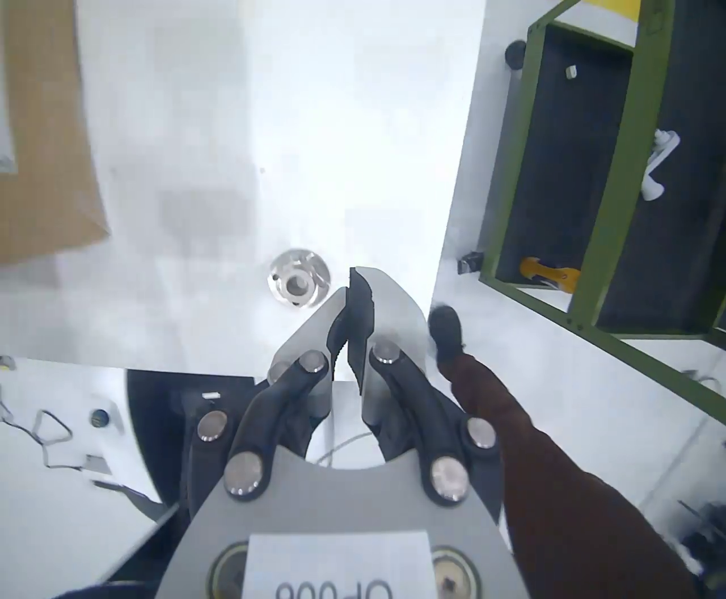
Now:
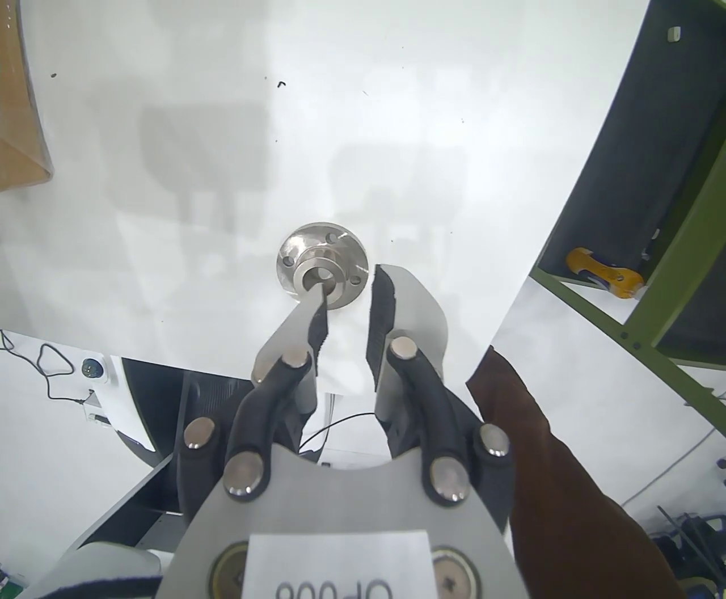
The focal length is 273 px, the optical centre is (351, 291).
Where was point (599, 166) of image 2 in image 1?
[528, 188]
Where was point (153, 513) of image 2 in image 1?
[163, 562]
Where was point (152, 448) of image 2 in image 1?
[157, 499]
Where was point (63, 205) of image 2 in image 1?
[117, 256]
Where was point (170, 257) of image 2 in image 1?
[194, 284]
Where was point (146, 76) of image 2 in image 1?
[179, 172]
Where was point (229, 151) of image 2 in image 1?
[233, 211]
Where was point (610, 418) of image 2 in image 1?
[604, 414]
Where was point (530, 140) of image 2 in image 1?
[415, 184]
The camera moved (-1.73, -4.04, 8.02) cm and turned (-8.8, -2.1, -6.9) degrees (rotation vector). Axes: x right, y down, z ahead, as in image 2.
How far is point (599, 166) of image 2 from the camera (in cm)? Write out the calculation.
Match in image 1: (528, 188)
Lens distortion: too large to triangulate
Depth by eye: about 56.8 cm
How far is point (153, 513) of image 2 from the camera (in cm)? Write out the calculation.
Match in image 1: (163, 562)
Lens distortion: too large to triangulate
Depth by eye: about 58.8 cm
